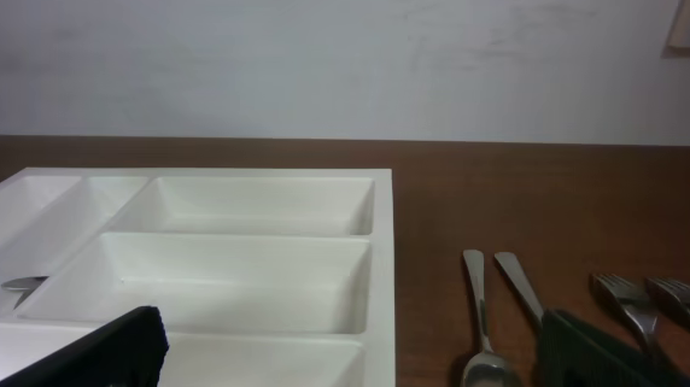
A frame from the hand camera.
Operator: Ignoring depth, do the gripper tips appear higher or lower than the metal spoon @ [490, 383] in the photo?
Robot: In the photo, the gripper tips appear higher than the metal spoon @ [490, 383].
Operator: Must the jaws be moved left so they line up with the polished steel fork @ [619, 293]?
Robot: No.
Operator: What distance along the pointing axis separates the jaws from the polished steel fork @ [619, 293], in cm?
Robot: Roughly 17.7cm ahead of the tips.
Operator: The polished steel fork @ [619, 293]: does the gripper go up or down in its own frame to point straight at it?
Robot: Shift down.
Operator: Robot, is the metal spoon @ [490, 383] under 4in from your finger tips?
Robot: No.
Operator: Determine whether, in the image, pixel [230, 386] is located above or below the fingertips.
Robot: Pixel [230, 386] appears below the fingertips in the image.
